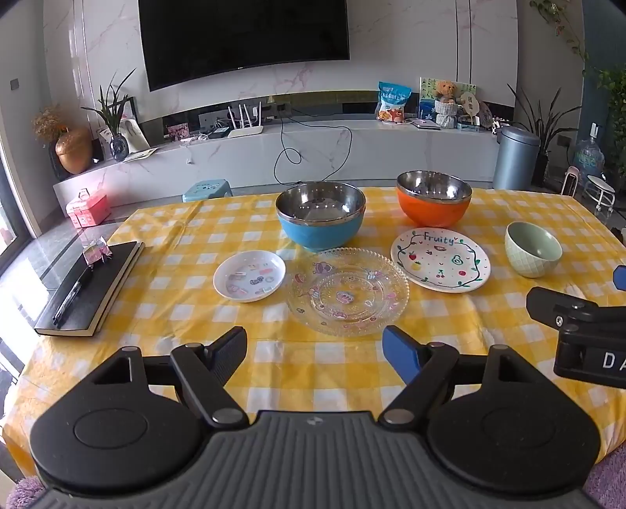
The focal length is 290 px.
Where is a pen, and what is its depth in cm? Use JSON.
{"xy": [67, 303], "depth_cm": 32.2}
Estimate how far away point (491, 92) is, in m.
1.405
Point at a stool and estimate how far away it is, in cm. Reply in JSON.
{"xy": [207, 190], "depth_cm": 128.1}
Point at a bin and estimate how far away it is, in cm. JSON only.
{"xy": [515, 157], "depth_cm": 124.9}
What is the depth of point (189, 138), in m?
1.554
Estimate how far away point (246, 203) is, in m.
0.566
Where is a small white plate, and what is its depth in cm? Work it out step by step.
Location: (249, 275)
Edge pixels: (212, 281), (285, 271)
Apparent size = sqrt((285 - 212)**2 + (281 - 271)**2) = 74 px
True size ~ 9.7 cm
Depth = focal length * true size / apparent size = 290 * 9.7 / 74 = 38.0 cm
